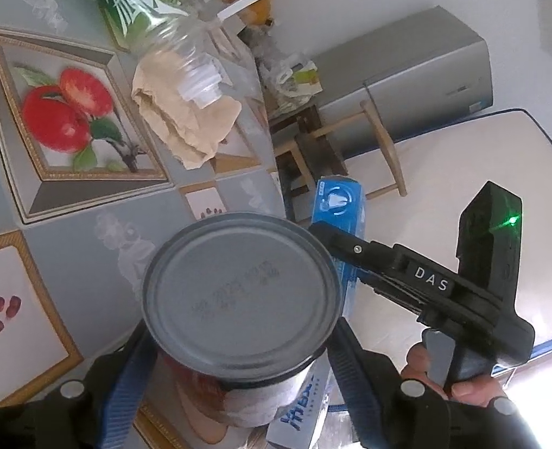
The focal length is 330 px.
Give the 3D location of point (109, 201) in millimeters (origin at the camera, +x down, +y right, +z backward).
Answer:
(-14, -95, -175)

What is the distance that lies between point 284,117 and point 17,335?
176.2cm

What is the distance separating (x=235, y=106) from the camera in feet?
1.280

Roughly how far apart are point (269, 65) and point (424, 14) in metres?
1.316

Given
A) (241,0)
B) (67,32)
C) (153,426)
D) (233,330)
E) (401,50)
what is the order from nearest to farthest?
(233,330), (153,426), (67,32), (241,0), (401,50)

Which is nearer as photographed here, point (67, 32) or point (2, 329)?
point (2, 329)

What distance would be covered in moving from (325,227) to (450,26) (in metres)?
2.246

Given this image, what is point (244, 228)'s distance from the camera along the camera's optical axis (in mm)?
113

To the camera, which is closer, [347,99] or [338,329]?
[338,329]

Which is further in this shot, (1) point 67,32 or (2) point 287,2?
(2) point 287,2

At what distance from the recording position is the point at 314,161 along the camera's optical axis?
1.196 m

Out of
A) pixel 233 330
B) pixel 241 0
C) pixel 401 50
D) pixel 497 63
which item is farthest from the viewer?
pixel 497 63

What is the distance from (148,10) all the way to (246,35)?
1.691 metres

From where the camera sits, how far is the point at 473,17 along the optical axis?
1863mm

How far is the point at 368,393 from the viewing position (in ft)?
0.246

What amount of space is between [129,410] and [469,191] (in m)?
1.904

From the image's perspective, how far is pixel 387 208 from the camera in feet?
5.813

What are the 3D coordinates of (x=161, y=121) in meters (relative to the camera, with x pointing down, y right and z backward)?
(-0.083, -0.089, -0.245)

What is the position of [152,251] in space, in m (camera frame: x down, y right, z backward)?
(0.016, -0.074, -0.192)

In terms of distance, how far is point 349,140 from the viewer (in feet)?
6.840

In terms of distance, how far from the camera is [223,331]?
0.090m

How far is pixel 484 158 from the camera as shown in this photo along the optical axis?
5.463ft

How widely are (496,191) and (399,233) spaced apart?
156.0 cm
